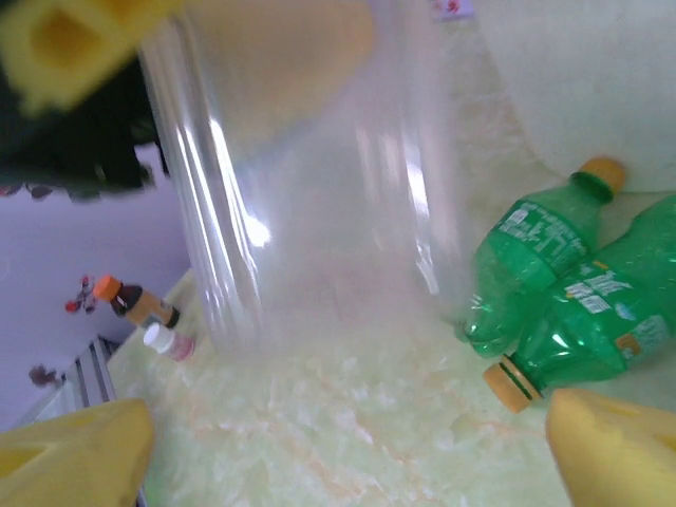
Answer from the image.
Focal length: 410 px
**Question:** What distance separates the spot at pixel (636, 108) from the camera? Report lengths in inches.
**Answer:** 9.7 inches from the camera.

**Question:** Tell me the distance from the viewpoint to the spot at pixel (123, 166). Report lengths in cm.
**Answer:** Maybe 15.3 centimeters.

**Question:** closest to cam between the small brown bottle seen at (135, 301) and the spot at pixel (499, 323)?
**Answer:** It's the spot at pixel (499, 323).

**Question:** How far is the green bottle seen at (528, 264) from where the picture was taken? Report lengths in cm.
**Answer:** Around 26.3 centimeters.

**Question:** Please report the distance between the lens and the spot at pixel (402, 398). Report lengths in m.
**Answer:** Approximately 0.311 meters.

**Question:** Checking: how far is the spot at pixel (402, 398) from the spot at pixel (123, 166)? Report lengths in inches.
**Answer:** approx 9.8 inches

